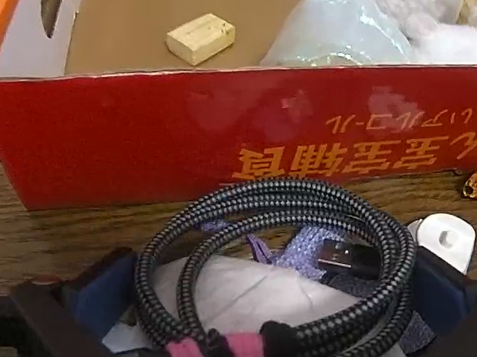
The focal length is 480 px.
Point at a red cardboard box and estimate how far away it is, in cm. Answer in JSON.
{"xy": [121, 124], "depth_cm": 14.7}
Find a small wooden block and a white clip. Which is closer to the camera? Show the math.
Small wooden block: pixel (201, 38), depth ≈ 24.7 cm
White clip: pixel (443, 235), depth ≈ 17.8 cm
Depths: 17.8 < 24.7
Answer: white clip
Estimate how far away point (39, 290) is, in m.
0.09
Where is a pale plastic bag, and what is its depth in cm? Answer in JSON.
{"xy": [341, 27], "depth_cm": 18.9}
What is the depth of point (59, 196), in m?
0.17
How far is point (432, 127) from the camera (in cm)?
17.7
